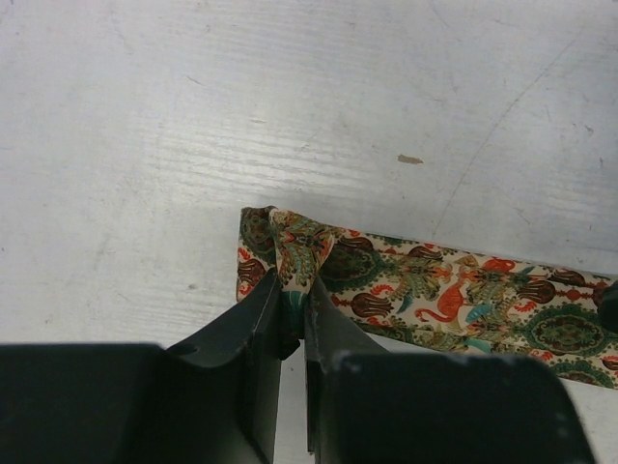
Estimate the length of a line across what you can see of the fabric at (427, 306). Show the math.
Physical size ~ 4.9 cm
Edge pixels: (420, 345), (440, 246)
Apparent size = sqrt((440 - 420)**2 + (345 - 246)**2) = 101 px
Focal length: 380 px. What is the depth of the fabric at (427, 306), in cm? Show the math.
Distance from the camera = focal length * physical size / apparent size = 380 * 4.9 / 101 = 18.4 cm
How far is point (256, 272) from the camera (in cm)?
16.0
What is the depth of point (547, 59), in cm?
18.2
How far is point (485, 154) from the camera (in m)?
0.186
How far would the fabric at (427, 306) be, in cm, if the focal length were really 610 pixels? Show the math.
Distance from the camera = focal length * physical size / apparent size = 610 * 4.9 / 101 = 29.6 cm
